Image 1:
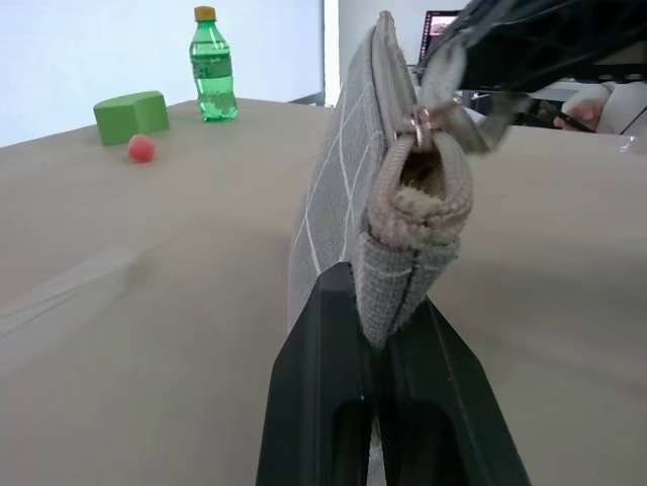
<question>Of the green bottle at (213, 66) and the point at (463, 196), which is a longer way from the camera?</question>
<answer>The green bottle at (213, 66).</answer>
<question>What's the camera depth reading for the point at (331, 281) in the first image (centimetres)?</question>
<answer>~7.6 cm.</answer>
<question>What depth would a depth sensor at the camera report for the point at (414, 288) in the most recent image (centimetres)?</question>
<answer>~6.2 cm.</answer>
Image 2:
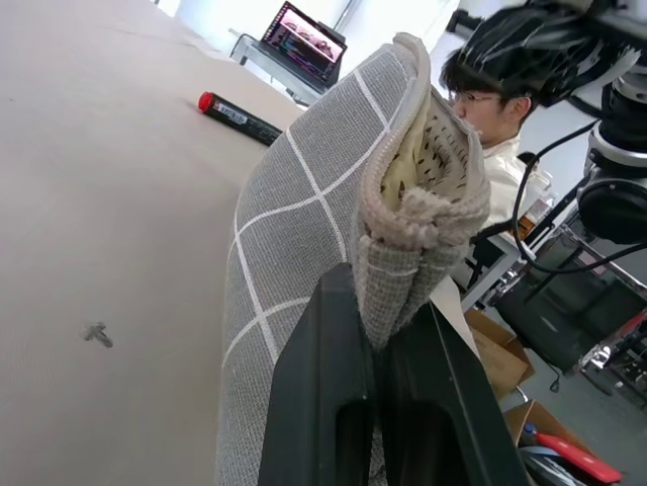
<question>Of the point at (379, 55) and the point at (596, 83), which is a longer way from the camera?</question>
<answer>The point at (596, 83).</answer>
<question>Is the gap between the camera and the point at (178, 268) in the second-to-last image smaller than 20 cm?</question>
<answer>No.</answer>
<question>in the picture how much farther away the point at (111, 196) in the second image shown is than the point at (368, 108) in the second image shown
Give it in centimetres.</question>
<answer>~3.0 cm.</answer>
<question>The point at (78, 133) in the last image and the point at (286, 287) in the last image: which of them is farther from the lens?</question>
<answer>The point at (78, 133) in the last image.</answer>
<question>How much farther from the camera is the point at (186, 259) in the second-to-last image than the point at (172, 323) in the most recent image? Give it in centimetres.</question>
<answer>14.9 cm.</answer>
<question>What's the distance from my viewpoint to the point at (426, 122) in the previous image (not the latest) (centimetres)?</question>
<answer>~7.3 cm.</answer>
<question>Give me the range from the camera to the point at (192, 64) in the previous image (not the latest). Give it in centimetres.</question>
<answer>~61.6 cm.</answer>
